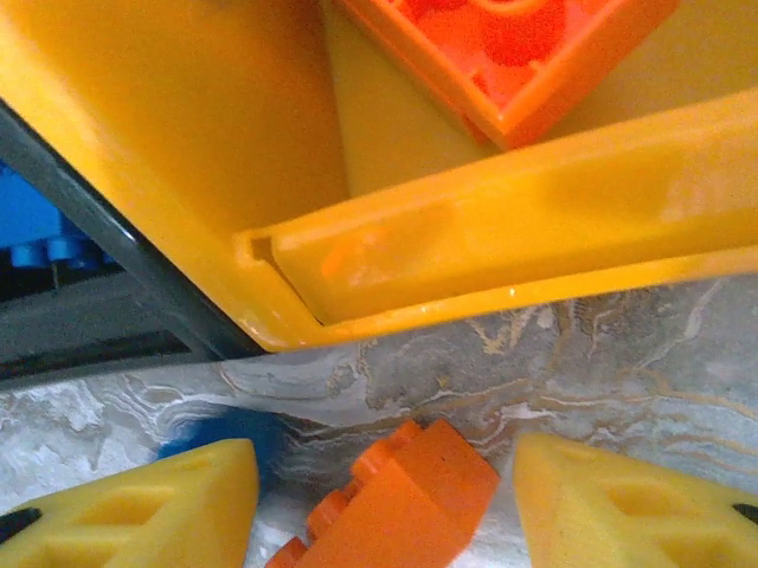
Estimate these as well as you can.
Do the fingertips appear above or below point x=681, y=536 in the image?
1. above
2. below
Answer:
1
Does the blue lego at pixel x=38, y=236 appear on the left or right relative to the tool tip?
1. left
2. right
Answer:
1
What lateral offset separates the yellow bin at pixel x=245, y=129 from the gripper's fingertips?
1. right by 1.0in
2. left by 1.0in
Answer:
2
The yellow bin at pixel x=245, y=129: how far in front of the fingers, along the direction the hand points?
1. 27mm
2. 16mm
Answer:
2
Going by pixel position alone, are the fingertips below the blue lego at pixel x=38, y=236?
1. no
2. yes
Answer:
2
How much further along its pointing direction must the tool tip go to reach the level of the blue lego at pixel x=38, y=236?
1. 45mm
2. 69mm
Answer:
1
